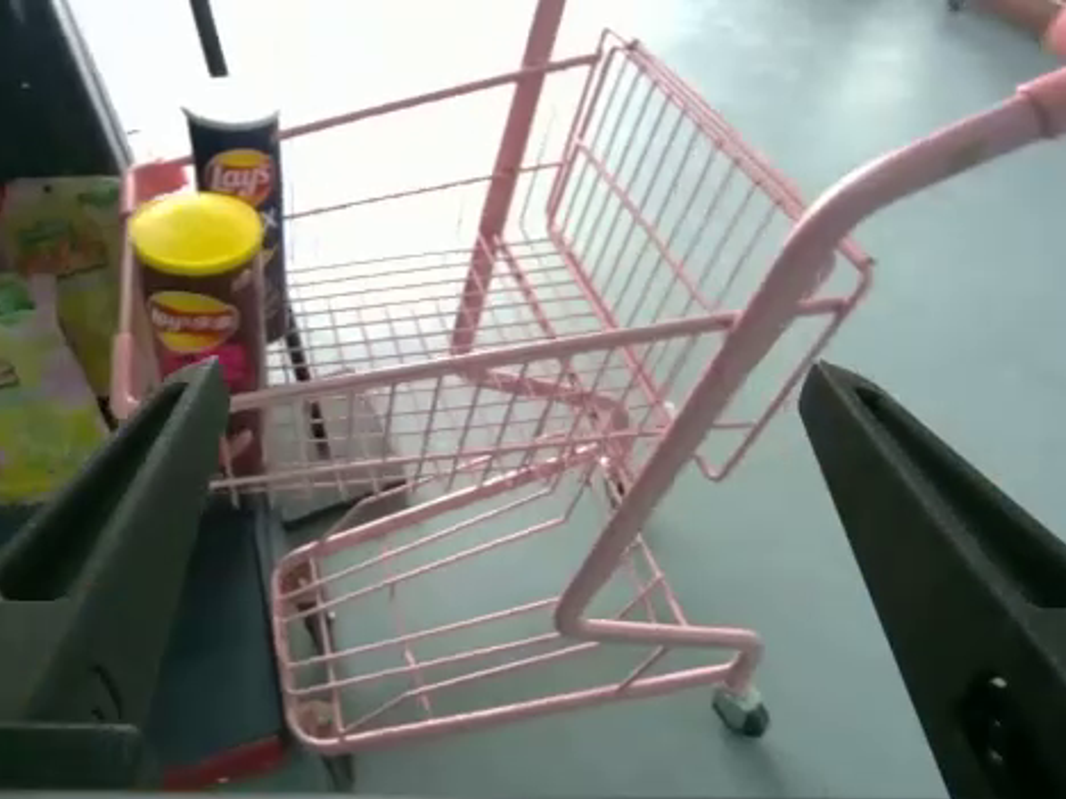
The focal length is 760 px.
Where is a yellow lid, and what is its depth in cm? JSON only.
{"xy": [194, 231], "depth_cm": 40.4}
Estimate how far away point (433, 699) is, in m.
1.050
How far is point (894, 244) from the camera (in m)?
1.735
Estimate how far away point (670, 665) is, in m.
1.032
